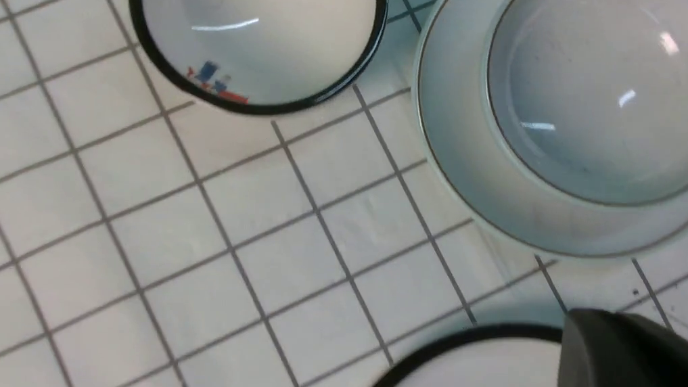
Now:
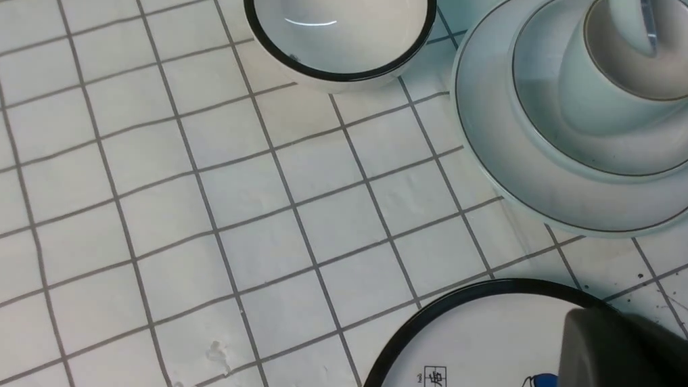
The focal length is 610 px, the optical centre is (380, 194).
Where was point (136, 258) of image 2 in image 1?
[50, 331]
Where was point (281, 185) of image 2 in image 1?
[214, 225]
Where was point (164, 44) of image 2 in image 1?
[44, 55]
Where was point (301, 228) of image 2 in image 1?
[243, 275]
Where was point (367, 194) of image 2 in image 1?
[319, 226]
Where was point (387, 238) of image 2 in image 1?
[346, 277]
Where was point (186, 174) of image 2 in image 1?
[95, 225]
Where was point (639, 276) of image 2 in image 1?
[634, 293]
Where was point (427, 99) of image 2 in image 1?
[385, 100]
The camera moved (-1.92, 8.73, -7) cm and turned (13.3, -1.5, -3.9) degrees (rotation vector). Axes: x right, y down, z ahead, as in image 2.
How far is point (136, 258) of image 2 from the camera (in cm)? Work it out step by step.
Same point in image 1: (50, 331)
Lens distortion: small
Corrected for the turn = (50, 331) rotated by (-13.3, 1.5, 3.9) degrees = (31, 463)
Disparity in y = 463 - 258 = 205 px
Pixels from centre = 463 - 194 = 269 px
Depth = (focal length * move down - pixels from centre * move ahead) / disparity = (610 * 8.73 - 269 * (-7)) / 205 = (5325.3 - (-1883)) / 205 = 7208.3 / 205 = 35.2 cm
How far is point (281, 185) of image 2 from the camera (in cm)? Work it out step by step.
Same point in image 1: (214, 225)
Lens distortion: small
Corrected for the turn = (214, 225) rotated by (-13.3, 1.5, 3.9) degrees = (218, 359)
Disparity in y = 359 - 185 = 174 px
Pixels from centre = 359 - 194 = 165 px
Depth = (focal length * move down - pixels from centre * move ahead) / disparity = (610 * 8.73 - 165 * (-7)) / 174 = (5325.3 - (-1155)) / 174 = 6480.3 / 174 = 37.2 cm
